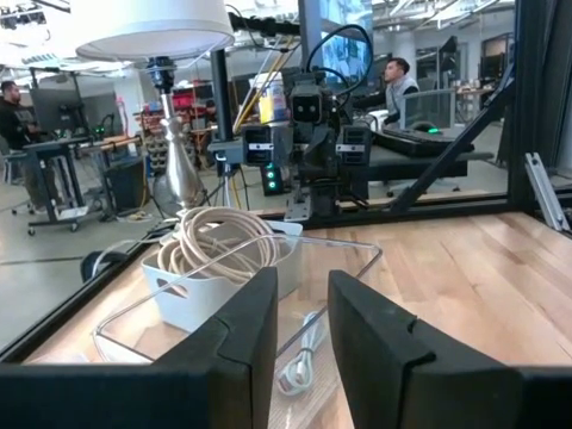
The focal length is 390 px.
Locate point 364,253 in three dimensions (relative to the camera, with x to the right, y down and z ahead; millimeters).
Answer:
(125, 63, 630)

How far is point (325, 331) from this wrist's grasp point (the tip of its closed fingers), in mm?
340

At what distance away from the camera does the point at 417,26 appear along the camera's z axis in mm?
4149

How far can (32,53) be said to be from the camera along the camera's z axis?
468.3cm

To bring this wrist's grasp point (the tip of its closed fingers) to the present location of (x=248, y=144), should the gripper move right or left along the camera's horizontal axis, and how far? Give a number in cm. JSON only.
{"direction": "left", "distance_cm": 6.3}

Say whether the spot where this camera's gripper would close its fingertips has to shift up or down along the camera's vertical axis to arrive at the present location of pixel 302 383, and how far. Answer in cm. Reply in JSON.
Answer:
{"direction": "down", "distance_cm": 13.6}

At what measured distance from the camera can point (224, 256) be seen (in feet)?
1.578

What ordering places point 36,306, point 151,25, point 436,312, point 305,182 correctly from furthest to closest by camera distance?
point 36,306, point 305,182, point 151,25, point 436,312

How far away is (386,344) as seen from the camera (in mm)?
66

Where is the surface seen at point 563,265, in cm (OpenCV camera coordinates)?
(37.2, 6.8, 53.1)

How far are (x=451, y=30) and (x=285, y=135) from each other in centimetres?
440.1

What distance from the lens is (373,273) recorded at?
1.847 ft

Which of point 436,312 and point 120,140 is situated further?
point 120,140

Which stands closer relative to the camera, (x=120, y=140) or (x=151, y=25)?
(x=151, y=25)

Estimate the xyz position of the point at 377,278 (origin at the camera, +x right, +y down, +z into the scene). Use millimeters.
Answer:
(127, 90, 549)

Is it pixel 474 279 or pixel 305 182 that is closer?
pixel 474 279

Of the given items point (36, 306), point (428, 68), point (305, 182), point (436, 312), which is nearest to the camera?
point (436, 312)

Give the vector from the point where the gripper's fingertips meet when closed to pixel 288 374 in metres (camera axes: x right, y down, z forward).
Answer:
(-0.002, 0.133, 0.258)

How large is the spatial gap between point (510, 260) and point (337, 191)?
1.085 feet

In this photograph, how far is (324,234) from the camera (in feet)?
2.502

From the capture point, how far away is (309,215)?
2.570 feet

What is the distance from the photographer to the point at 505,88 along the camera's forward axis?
748 millimetres

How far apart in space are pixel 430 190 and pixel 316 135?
450mm

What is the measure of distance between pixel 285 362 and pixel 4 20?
19.079 ft

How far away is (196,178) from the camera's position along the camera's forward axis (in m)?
0.694

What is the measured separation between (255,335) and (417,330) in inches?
1.16

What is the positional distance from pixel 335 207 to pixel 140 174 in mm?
4196
